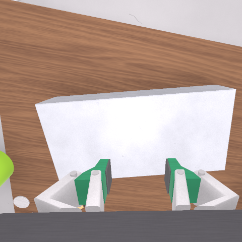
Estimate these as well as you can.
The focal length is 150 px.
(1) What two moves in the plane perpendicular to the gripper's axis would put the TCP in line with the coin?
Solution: 6.8 in left, 4.1 in down.
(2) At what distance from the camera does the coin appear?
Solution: About 8.7 in.
